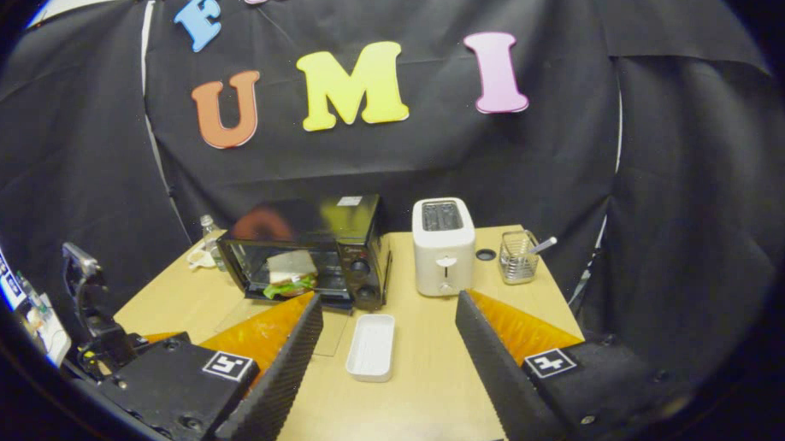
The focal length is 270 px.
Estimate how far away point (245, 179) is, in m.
0.954
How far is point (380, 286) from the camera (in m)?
0.489
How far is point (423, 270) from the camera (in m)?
0.497
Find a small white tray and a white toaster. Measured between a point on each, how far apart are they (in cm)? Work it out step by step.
Small white tray: pixel (372, 340), depth ~ 42.8 cm
White toaster: pixel (445, 238), depth ~ 46.4 cm
Difference in the image plane ~ 24.9 cm
Depth difference = 46.4 - 42.8 = 3.6 cm
Straight-line distance = sqrt(difference in the image plane**2 + depth difference**2) = sqrt(24.9**2 + 3.6**2) = 25.2 cm
